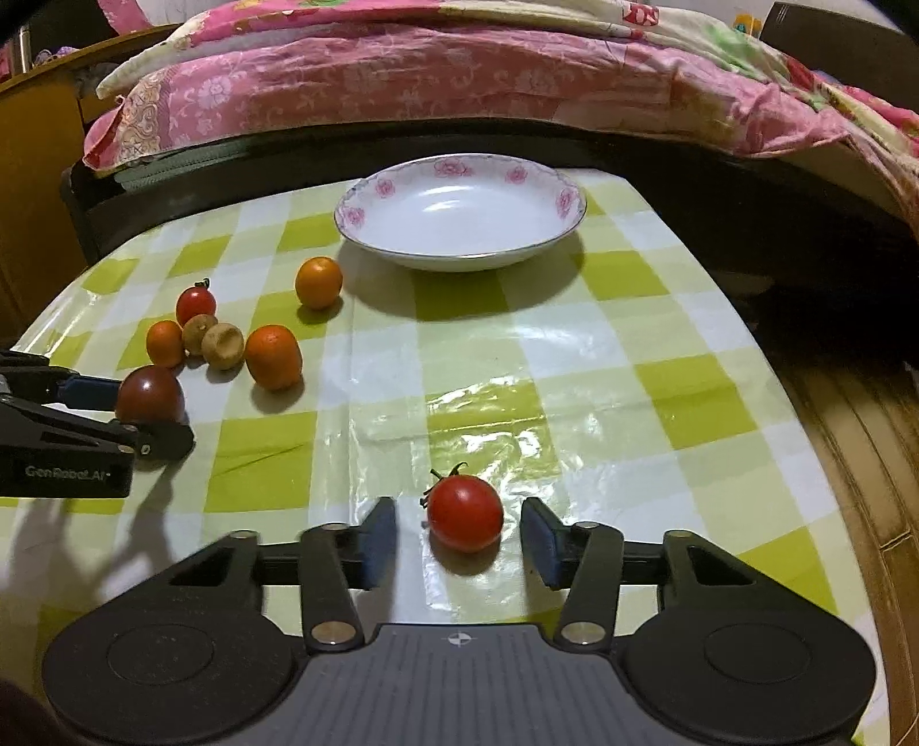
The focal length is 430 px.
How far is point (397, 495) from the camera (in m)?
0.178
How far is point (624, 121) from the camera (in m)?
0.342
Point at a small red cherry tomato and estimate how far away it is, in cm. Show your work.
Location: (466, 512)
Edge pixels: (450, 472), (478, 553)
Size in pixels = √((478 - 450)² + (553 - 472)²) = 86 px
Actual size ≈ 3.2 cm
Distance = focal length · actual size / size in pixels = 430 · 3.2 / 86 = 16.0 cm
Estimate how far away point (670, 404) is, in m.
0.200
